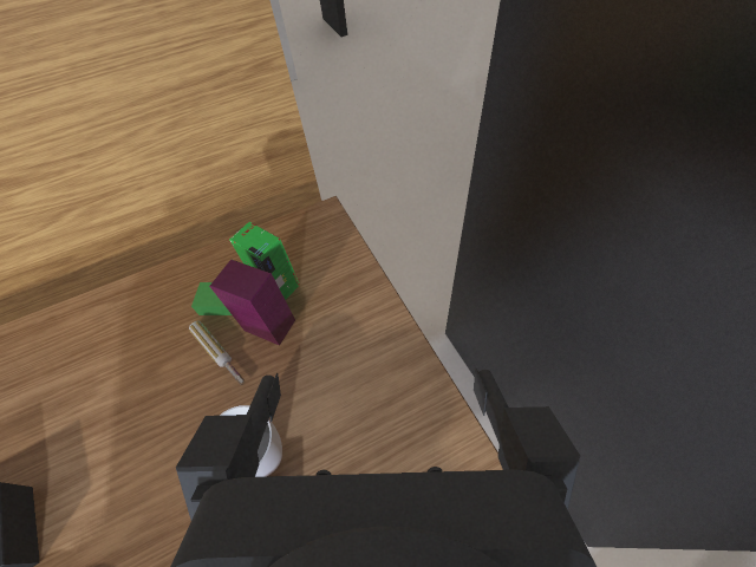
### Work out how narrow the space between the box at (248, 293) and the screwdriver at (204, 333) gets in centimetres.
3.2cm

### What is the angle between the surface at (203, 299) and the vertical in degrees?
90°

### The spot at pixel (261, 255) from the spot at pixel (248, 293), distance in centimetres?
5.7cm

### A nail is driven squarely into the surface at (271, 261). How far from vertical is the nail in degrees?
90°

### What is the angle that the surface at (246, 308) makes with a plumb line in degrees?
0°

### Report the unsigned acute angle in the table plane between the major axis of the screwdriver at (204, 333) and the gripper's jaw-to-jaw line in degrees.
46°

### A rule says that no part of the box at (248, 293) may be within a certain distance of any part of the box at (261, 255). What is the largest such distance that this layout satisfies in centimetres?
1.7cm

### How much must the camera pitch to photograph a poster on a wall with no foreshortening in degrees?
56°

